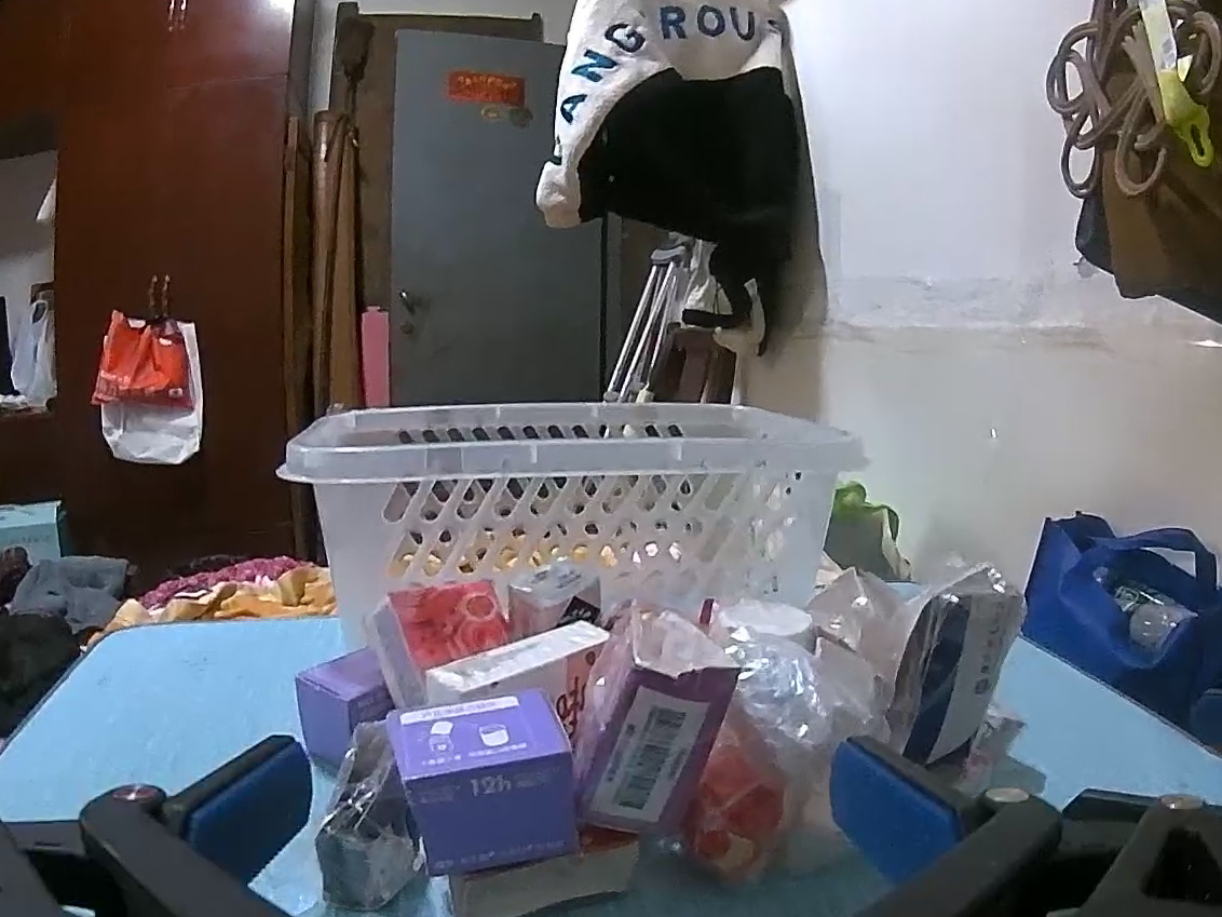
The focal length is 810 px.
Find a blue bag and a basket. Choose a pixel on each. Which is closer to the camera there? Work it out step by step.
Blue bag: at (1076, 620), depth ≈ 64.7 cm
Basket: at (687, 502), depth ≈ 37.4 cm
Comparison: 37.4 < 64.7
Answer: basket
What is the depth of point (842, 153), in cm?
122.0
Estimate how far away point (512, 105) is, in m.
2.499
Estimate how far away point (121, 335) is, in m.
2.109
